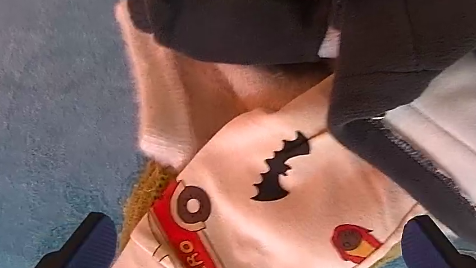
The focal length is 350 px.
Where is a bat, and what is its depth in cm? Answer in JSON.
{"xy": [270, 188], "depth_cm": 19.5}
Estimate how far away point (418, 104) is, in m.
0.167
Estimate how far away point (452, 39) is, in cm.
14.8
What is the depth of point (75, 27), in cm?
26.6
